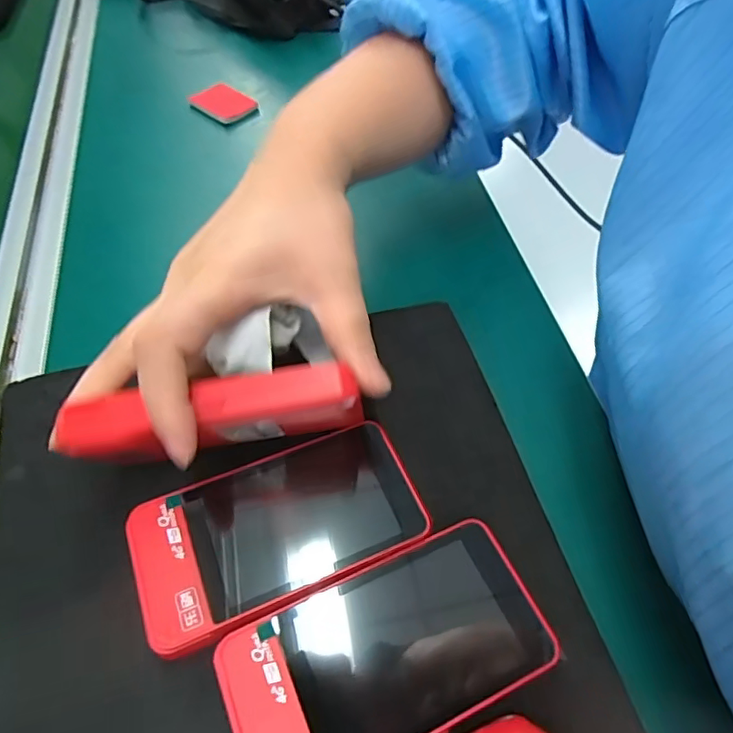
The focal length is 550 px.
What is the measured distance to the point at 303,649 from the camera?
16.10 inches

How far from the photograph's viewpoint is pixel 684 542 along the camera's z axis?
0.540 feet

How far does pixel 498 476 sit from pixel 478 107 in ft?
0.64

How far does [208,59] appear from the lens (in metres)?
0.52

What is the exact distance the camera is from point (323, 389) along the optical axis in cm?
21.4

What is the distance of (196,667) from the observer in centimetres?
21.1

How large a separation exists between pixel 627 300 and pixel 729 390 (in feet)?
0.20

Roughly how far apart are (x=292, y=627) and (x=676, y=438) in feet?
1.11

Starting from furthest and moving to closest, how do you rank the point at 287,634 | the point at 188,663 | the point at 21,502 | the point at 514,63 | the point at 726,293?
the point at 287,634 > the point at 514,63 > the point at 21,502 > the point at 188,663 > the point at 726,293

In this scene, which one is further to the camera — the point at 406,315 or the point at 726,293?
the point at 406,315

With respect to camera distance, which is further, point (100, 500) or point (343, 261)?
point (100, 500)

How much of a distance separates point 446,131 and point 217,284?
16.8cm

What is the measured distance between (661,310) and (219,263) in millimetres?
165

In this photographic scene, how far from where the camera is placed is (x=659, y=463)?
173 millimetres

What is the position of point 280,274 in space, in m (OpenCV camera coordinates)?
(-0.035, -0.038, 0.225)

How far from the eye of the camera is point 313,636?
414 mm

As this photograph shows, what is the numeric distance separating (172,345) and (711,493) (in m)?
0.18

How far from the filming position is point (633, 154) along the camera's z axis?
201 mm

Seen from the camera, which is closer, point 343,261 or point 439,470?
point 343,261

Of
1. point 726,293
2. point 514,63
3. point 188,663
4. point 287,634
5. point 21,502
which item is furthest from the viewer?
point 287,634

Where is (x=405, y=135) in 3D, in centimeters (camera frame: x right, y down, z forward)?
(2.0, -12.0, 28.3)

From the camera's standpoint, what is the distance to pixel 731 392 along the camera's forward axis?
14.9 cm

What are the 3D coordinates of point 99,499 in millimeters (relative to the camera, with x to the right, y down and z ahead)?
(-125, 62, 256)
